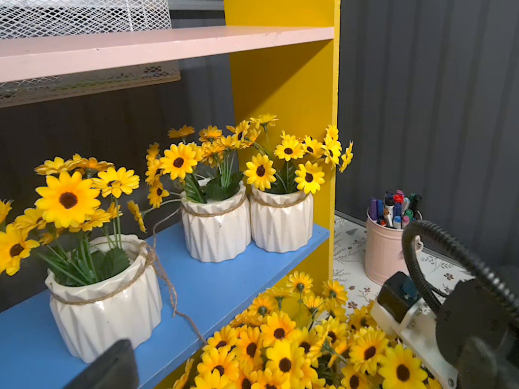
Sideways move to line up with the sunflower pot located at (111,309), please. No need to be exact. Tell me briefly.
Around 0.17 m left.
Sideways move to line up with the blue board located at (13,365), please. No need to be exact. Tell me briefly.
Around 0.27 m left.
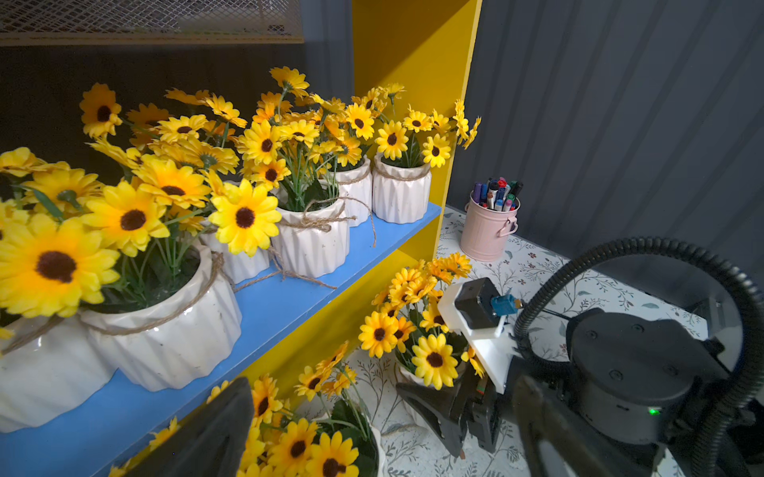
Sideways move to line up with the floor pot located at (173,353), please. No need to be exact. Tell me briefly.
Around 0.15 m left.
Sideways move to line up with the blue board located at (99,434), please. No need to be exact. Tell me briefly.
Around 0.20 m left.
